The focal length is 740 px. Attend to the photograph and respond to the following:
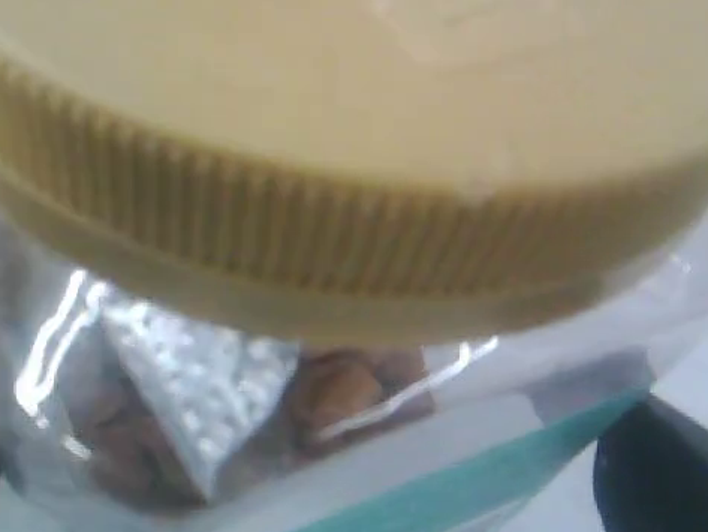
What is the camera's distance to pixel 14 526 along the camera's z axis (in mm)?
181

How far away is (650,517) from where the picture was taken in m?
0.111

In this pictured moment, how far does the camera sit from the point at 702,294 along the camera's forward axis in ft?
0.830

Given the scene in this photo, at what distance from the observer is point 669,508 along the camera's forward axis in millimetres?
106

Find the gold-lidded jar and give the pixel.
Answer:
[325,137]

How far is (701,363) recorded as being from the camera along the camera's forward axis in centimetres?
24.1
